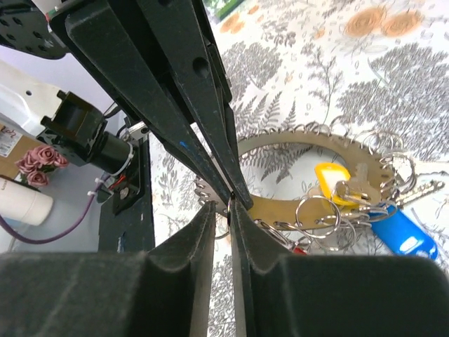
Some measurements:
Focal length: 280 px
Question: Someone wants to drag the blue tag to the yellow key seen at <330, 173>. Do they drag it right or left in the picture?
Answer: left

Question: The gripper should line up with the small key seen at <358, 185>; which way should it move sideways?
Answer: right

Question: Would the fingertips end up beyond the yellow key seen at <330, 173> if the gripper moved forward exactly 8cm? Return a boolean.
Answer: true

